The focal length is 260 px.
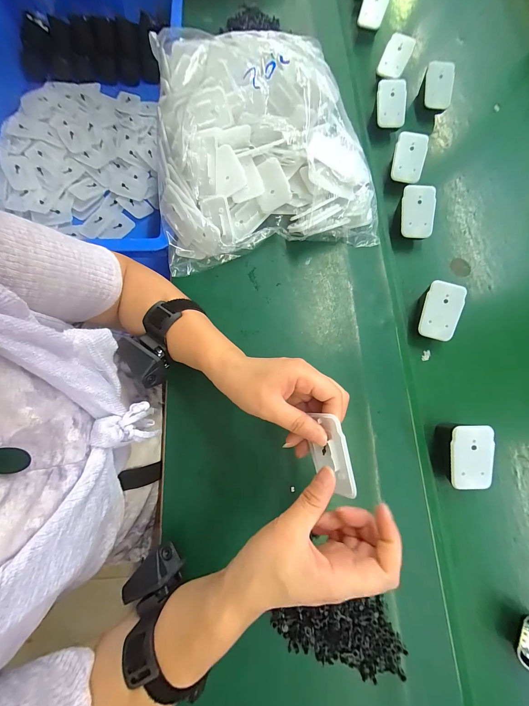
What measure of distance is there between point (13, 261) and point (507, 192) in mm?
838

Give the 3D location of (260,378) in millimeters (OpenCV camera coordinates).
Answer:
(-4, 21, 223)

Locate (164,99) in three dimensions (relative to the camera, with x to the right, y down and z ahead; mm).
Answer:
(-133, -335, 345)

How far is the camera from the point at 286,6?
42.2cm

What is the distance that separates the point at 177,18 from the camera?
1.513 ft

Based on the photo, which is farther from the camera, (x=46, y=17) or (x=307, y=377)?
(x=46, y=17)

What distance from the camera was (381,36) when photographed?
44.5 centimetres

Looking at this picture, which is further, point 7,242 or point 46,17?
point 46,17

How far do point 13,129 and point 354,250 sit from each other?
634 mm

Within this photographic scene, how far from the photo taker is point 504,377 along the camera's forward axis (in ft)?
1.89

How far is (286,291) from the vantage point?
0.35m

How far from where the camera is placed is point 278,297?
352mm

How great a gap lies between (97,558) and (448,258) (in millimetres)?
573

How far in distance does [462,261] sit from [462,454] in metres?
0.26

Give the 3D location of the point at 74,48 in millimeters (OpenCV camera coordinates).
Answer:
(-372, -597, 510)

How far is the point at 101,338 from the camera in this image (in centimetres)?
23.8

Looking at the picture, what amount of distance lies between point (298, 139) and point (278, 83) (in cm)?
8.9

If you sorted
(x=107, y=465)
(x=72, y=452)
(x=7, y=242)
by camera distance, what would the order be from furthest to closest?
(x=107, y=465) > (x=72, y=452) > (x=7, y=242)

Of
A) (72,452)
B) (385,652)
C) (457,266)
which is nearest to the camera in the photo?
(72,452)

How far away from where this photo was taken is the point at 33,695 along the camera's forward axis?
0.19 m

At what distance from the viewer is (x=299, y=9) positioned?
439 mm

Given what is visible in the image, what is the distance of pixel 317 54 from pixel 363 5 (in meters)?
0.20

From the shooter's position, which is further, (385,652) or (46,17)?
(46,17)
